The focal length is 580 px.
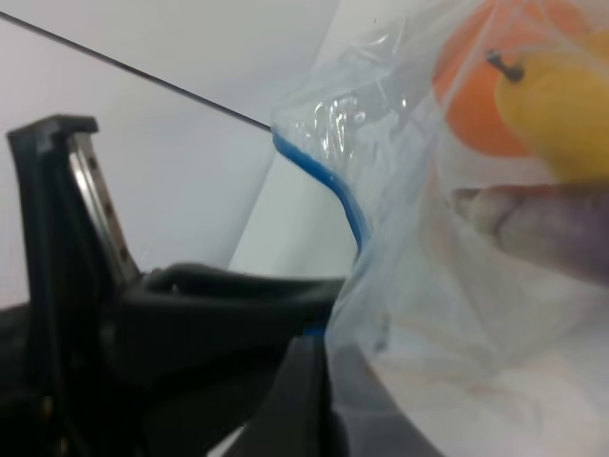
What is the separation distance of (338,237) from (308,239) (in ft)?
0.203

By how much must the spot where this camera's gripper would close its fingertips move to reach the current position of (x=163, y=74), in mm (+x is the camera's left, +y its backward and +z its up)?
(170, -560, 211)

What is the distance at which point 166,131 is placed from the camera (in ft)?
2.333

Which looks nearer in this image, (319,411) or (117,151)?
(319,411)

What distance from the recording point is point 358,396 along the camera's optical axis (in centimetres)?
9.1

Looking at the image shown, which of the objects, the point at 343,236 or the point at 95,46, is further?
the point at 95,46

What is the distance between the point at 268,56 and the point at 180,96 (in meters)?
0.116

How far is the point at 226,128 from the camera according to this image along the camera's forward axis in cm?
72.2

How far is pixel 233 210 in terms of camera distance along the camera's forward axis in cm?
76.9

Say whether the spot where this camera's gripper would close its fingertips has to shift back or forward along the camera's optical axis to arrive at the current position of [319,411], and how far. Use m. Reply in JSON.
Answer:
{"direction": "back", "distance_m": 0.030}

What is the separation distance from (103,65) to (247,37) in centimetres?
16.8

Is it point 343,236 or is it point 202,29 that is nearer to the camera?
point 343,236

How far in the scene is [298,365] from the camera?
102 mm

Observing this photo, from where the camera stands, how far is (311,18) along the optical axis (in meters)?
0.682

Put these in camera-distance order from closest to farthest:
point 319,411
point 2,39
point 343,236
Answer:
point 319,411
point 343,236
point 2,39

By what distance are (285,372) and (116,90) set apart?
0.649 metres

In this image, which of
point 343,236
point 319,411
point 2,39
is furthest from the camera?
point 2,39

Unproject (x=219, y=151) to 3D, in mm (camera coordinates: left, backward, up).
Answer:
(110, -732, 99)

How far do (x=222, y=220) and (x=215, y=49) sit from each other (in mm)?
219

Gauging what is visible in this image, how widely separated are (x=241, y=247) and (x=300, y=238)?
18.5 cm

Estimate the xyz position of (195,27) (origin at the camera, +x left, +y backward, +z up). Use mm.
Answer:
(126, -660, 229)

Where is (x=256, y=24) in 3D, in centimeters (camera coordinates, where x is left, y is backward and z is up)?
(5.8, -67.1, 23.7)

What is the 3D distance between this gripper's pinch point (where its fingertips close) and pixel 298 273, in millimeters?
421

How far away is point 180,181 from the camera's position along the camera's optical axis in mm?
741

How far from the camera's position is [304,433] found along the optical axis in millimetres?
82

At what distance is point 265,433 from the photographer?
8.2 cm
